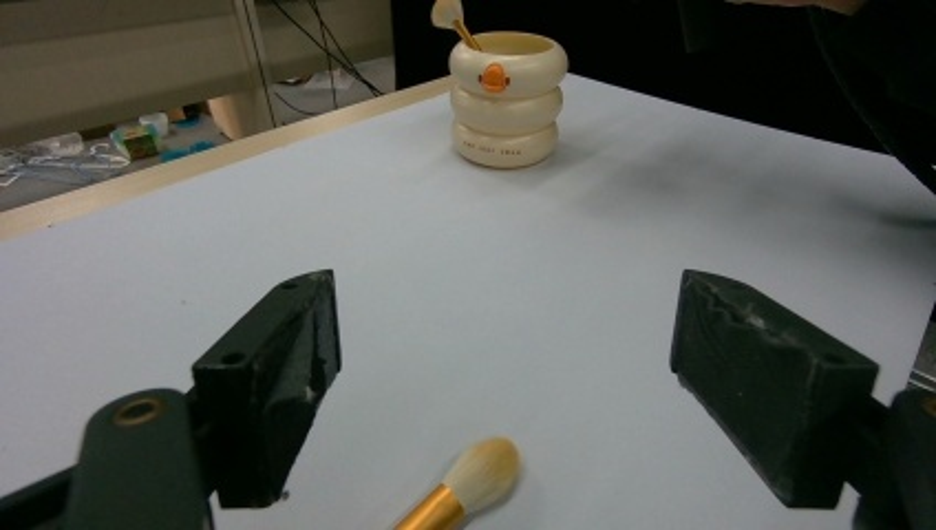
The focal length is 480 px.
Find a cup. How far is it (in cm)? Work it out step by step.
Pixel: (504, 96)
Edge pixels: (451, 99), (561, 99)
Span in pixels = 561 − 451 = 110 px
Actual span ≈ 9.8 cm
Depth = focal length × actual span ÷ span in pixels = 480 × 9.8 ÷ 110 = 42.8 cm
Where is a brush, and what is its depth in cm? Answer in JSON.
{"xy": [480, 480], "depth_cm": 20.2}
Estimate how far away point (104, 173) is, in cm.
188.9
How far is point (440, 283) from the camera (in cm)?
32.2
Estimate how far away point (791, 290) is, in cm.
31.6
